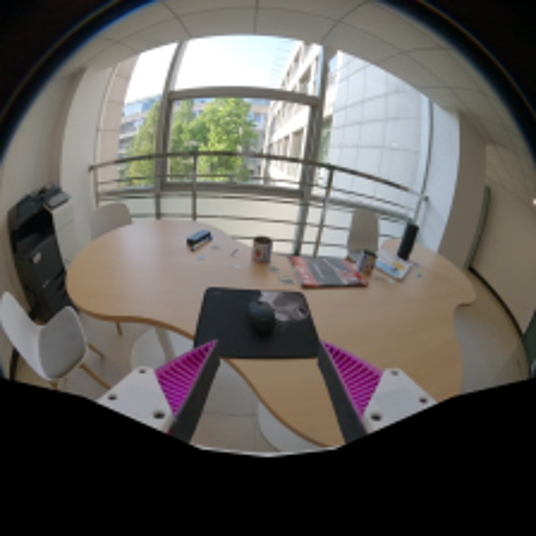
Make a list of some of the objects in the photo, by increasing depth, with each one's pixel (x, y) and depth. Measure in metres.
black computer mouse: [262, 314]; 0.492 m
black mouse pad: [223, 312]; 0.539 m
small can: [262, 250]; 0.759 m
small can: [367, 262]; 0.786 m
black cylindrical bottle: [405, 247]; 0.994 m
white chair: [106, 218]; 1.144 m
white chair: [362, 233]; 1.718 m

